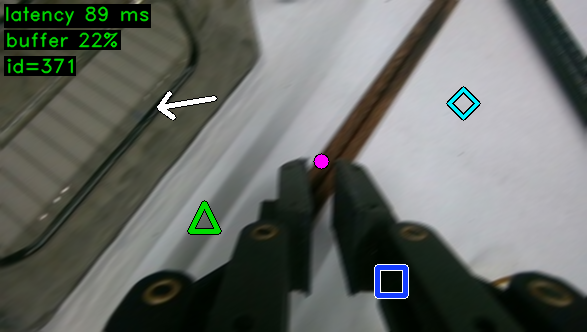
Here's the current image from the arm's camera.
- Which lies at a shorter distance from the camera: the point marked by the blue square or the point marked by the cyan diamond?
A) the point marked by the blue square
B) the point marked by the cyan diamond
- A)
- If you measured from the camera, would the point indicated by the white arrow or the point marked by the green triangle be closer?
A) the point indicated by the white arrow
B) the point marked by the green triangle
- A)
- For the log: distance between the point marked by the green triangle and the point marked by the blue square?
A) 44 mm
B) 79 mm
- B)
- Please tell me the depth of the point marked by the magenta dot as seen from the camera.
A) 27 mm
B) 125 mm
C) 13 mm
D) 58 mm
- B)
